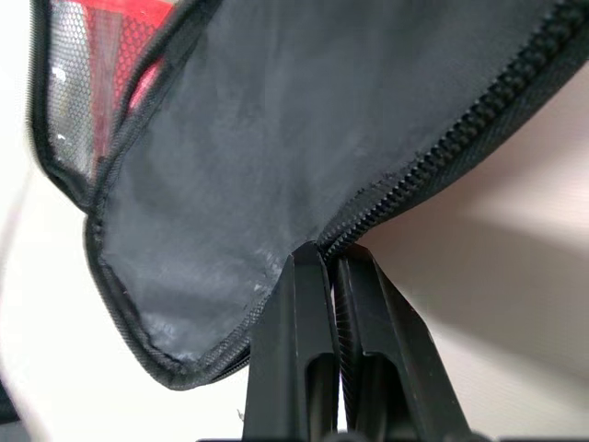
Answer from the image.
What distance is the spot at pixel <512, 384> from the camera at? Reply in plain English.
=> From the lens, the spot at pixel <512, 384> is about 8.8 centimeters away.
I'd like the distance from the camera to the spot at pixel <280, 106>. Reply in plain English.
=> The depth at the spot at pixel <280, 106> is 11.4 centimeters.
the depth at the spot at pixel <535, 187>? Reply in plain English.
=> Along the camera's viewing axis, the spot at pixel <535, 187> is 8.6 centimeters out.
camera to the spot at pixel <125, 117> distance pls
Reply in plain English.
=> From where the picture was taken, the spot at pixel <125, 117> is about 18.3 centimeters away.
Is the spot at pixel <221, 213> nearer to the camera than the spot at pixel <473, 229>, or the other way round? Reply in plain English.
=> Comparing the spot at pixel <473, 229> and the spot at pixel <221, 213>, the smaller distance from the camera belongs to the spot at pixel <473, 229>.
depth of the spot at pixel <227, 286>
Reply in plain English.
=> The distance between the lens and the spot at pixel <227, 286> is 12.1 centimeters.
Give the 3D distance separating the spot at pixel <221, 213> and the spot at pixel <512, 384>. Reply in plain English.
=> As the crow flies, the spot at pixel <221, 213> to the spot at pixel <512, 384> is 9.8 centimeters.
